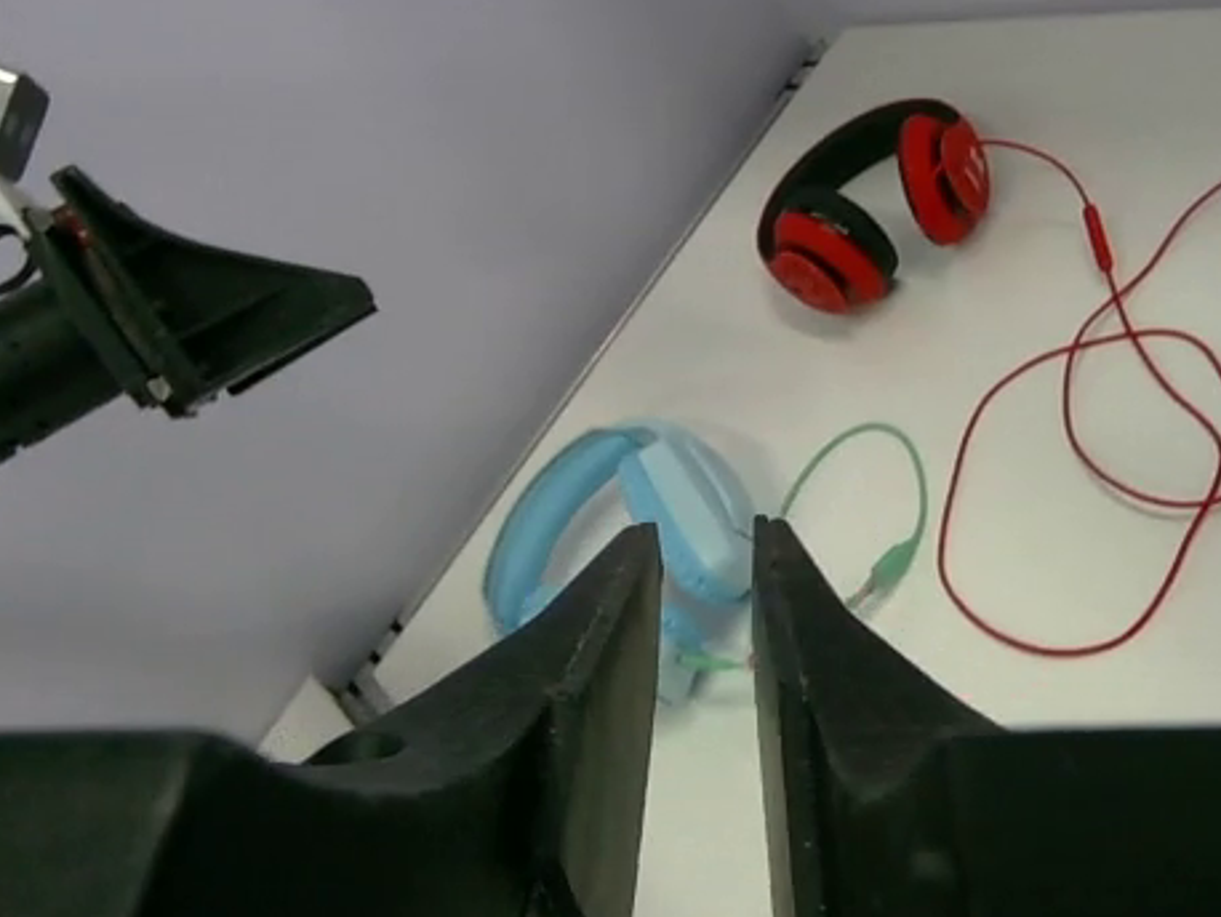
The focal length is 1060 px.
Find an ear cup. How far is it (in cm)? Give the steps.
Position in the image: (942, 214)
Edge pixels: (943, 123), (943, 243)
Size in the image = 243 - 123 = 120 px
Real size: about 7.5 cm
Depth = focal length * real size / size in the image = 1060 * 7.5 / 120 = 66.2 cm
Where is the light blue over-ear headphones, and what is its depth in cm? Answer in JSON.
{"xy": [681, 489], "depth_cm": 60.3}
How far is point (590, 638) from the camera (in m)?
0.10
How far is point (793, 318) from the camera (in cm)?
76.9
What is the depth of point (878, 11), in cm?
92.3
